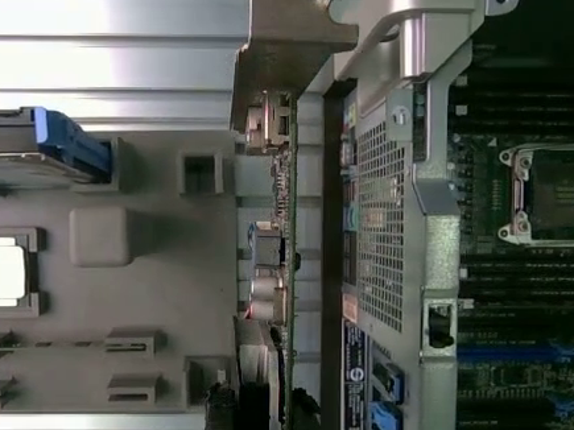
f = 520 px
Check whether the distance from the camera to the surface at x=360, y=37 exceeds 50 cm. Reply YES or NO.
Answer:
NO.
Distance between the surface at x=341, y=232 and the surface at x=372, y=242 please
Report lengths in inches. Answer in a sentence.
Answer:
In the real scene, the surface at x=341, y=232 and the surface at x=372, y=242 are separated by 2.9 in, point to point.
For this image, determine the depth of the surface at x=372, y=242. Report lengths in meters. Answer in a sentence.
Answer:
Seen from the camera, the surface at x=372, y=242 lies at a depth of 0.311 m.
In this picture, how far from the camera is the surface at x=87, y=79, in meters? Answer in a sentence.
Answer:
Relative to the camera, the surface at x=87, y=79 sits at a depth of 0.383 m.
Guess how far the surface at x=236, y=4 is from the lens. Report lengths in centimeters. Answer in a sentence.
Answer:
In this image, the depth of the surface at x=236, y=4 is roughly 39.7 cm.
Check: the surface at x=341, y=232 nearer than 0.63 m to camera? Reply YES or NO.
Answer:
YES.
